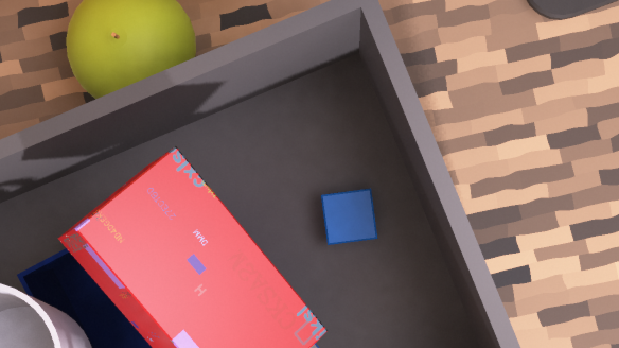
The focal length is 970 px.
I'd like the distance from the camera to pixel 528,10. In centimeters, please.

About 66.0 cm.

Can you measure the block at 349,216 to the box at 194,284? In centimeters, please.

About 19.0 cm.

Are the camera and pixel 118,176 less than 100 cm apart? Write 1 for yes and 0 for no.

1

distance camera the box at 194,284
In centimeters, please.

About 45.7 cm.

